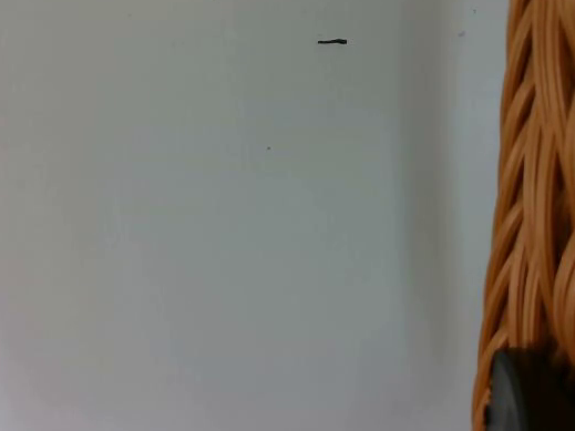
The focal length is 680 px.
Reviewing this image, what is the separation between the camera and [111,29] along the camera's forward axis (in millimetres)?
279

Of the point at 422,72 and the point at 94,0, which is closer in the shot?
the point at 94,0

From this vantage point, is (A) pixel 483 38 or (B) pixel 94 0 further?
(A) pixel 483 38

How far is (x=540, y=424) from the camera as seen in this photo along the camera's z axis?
93 millimetres

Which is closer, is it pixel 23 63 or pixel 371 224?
pixel 23 63

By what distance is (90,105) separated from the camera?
28.1cm

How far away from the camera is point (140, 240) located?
0.296 meters

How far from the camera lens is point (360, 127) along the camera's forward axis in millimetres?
323

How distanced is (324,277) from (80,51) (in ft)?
0.488

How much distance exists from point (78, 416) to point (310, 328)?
0.365 feet

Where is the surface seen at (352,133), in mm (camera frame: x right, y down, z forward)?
(31, -39, 322)

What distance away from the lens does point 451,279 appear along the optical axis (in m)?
0.352

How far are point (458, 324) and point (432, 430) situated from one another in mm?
58

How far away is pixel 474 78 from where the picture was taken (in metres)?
0.339

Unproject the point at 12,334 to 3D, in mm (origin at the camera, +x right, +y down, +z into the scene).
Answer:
(-113, 49, 285)

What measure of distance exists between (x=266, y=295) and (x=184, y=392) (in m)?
0.058

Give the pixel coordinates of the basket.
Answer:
(568,186)

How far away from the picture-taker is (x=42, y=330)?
11.36 inches
